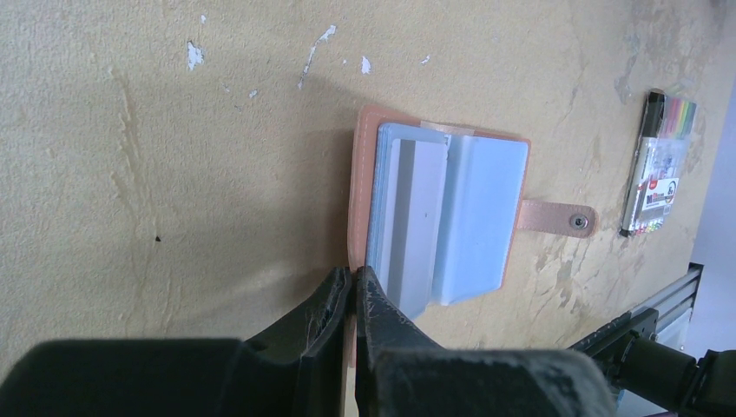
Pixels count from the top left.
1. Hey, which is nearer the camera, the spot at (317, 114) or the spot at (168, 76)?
The spot at (168, 76)
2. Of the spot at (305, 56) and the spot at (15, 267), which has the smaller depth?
The spot at (15, 267)
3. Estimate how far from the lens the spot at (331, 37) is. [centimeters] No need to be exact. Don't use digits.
Fifteen centimetres
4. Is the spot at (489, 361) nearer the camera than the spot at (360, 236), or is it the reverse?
The spot at (489, 361)
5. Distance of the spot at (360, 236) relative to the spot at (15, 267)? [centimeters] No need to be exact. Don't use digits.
Eleven centimetres
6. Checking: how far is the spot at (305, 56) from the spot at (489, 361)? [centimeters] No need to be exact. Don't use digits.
Fourteen centimetres
